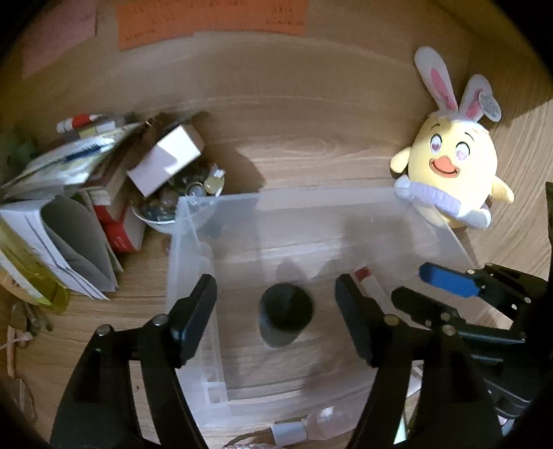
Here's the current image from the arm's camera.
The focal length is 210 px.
### Please determine how far apart point 272,152 and point 405,255 are. [mm] No need to be exact.
221 millimeters.

### Compare point 139,183 with point 361,91: which one is closer to the camera?
Point 139,183.

### Between point 229,73 and point 361,91, how far is it in mm? No need to be exact.
171 millimeters.

### Is point 229,73 in excess of 300 millimeters from the lens? Reply YES or NO.
NO.

### What distance separates point 361,321 from the camera in mm? No need to be exact.
76 millimeters.

### In this photo, does point 405,255 lie less than 400 millimeters from the point the shot was taken from? Reply YES or NO.
YES.

